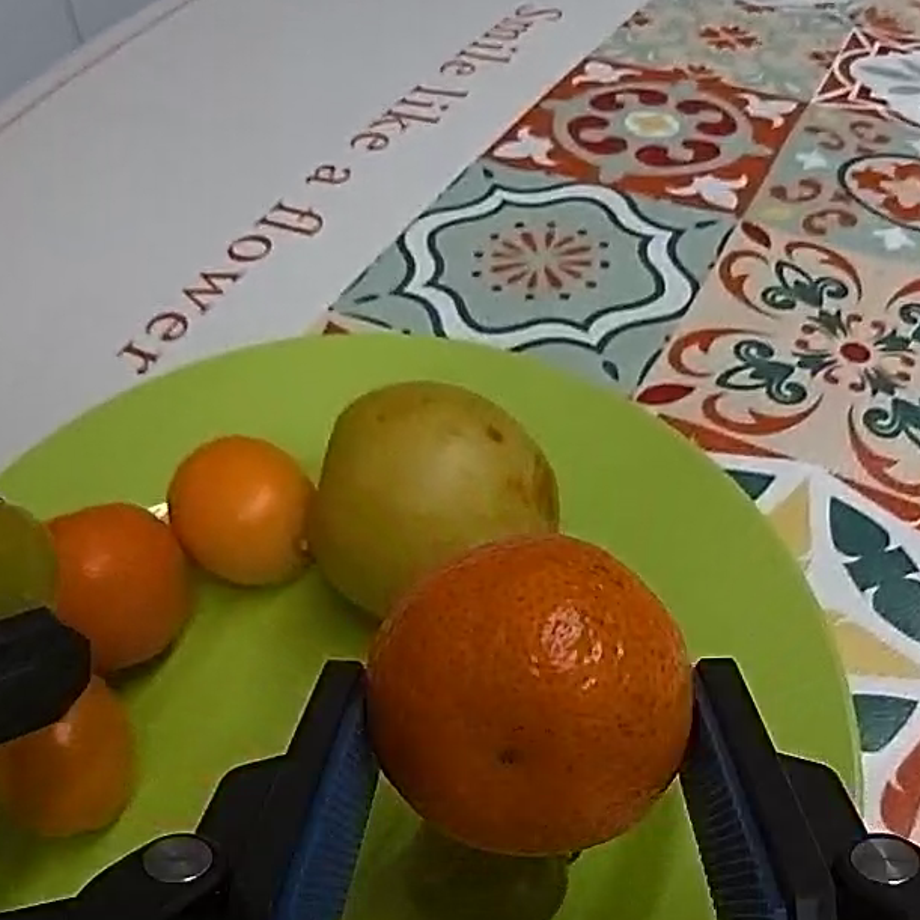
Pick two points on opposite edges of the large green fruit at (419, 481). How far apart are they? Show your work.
True size ≈ 4.8 cm
Opposite edges: (307, 536), (524, 431)
Size in pixels = √((524 - 307)² + (536 - 431)²) = 241 px
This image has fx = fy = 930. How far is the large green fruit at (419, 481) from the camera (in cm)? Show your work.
Depth = focal length · true size / size in pixels = 930 · 4.8 / 241 = 18.5 cm
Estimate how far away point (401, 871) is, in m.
0.161
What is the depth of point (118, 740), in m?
0.164
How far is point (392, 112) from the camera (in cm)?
35.9
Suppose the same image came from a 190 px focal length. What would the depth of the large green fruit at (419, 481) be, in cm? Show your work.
Depth = focal length · true size / size in pixels = 190 · 4.8 / 241 = 3.8 cm
